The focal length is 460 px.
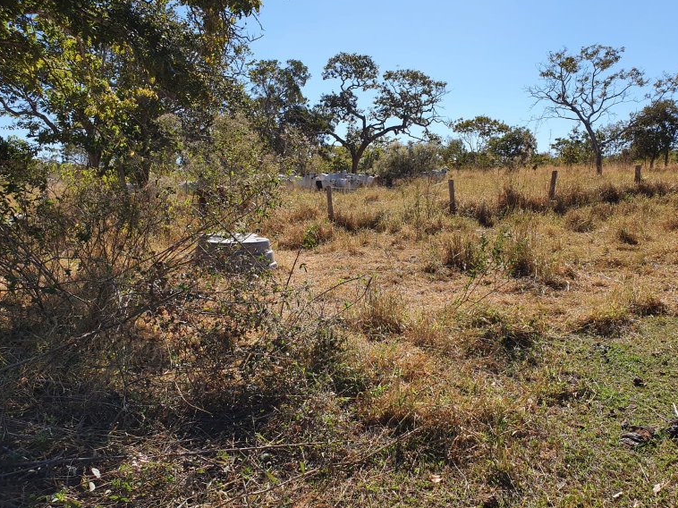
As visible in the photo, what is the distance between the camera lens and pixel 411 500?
231 cm

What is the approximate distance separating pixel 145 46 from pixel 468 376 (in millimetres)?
3892

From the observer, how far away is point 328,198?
1065 centimetres

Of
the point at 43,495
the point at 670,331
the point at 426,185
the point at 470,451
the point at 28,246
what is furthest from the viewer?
the point at 426,185

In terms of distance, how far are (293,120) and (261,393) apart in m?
28.5

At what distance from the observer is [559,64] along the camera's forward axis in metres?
21.5

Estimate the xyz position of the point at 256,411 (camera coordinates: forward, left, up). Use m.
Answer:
(2.92, 0.52, -1.00)

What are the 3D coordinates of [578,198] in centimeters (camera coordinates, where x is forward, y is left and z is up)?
(1063, -553, 127)

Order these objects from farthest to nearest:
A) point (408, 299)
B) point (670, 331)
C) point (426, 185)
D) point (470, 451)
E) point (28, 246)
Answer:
point (426, 185) > point (408, 299) > point (670, 331) > point (28, 246) > point (470, 451)

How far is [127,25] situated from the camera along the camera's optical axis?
161 inches

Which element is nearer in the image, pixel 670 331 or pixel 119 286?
pixel 119 286

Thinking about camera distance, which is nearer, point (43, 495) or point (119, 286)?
point (43, 495)

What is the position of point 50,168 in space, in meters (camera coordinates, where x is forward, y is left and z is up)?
(3.89, 2.40, 0.71)

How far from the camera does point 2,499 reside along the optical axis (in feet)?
6.71

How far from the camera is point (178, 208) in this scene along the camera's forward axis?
3.77m

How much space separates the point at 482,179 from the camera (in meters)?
13.8

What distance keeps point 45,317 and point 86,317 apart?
0.45 m

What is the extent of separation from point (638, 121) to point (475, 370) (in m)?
23.9

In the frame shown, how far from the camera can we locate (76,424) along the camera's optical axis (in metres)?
2.66

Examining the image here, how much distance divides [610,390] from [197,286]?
3.08 meters

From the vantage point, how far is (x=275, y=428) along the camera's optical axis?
276 centimetres

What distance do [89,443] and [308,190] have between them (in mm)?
14016

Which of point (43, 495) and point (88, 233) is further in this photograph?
point (88, 233)
